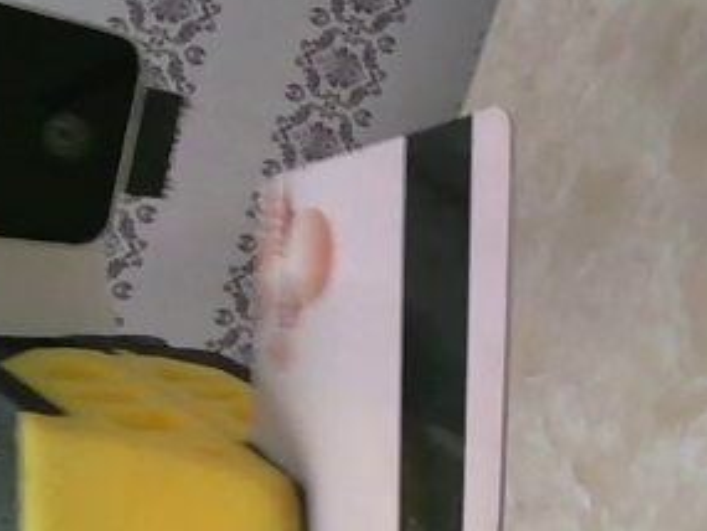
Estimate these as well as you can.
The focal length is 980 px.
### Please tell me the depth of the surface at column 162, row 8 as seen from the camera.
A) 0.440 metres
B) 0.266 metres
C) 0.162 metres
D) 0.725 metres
D) 0.725 metres

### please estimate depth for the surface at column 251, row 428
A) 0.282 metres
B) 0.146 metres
B) 0.146 metres

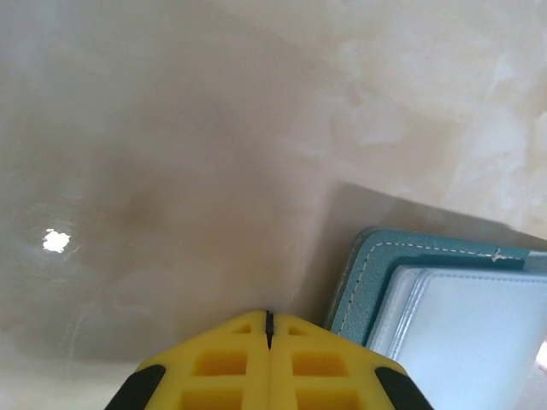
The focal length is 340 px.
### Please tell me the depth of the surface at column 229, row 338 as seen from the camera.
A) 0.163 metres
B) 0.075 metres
B) 0.075 metres

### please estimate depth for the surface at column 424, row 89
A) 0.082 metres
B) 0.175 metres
A) 0.082 metres

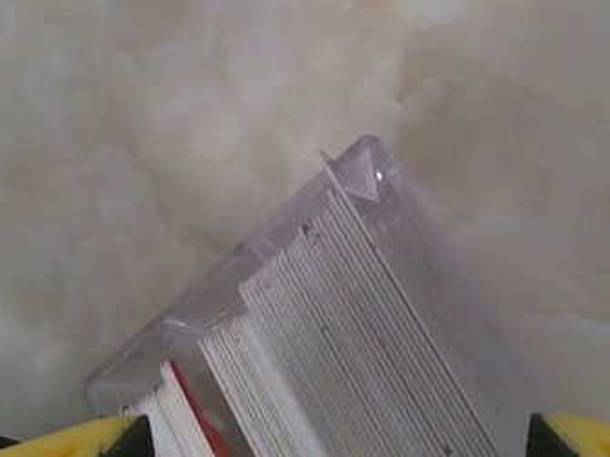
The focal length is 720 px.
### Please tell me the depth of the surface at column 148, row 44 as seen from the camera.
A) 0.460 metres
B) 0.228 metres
B) 0.228 metres

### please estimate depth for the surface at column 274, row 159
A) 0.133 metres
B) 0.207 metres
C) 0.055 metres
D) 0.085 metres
B) 0.207 metres

